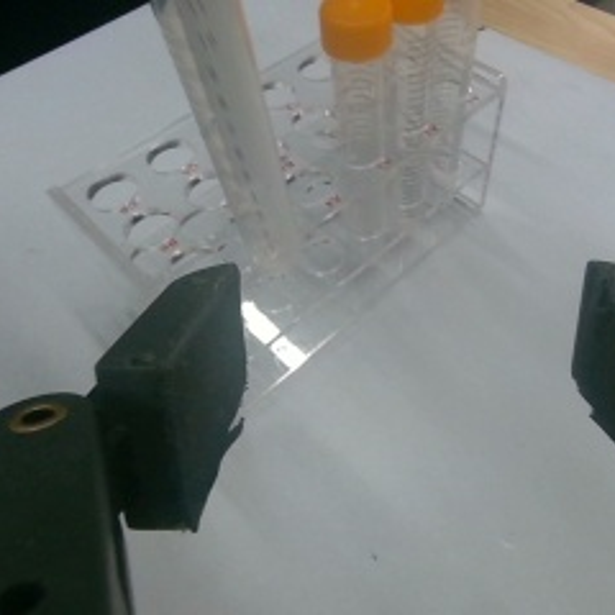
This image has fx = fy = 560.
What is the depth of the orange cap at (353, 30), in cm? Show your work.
Physical span ~ 1.9 cm
Opposite edges: (321, 30), (390, 30)
Apparent span = 390 - 321 = 69 px
Distance from the camera = focal length * physical span / apparent span = 560 * 1.9 / 69 = 15.4 cm
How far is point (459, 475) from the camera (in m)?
0.201
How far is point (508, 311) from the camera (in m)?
0.239
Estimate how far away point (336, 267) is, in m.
0.215
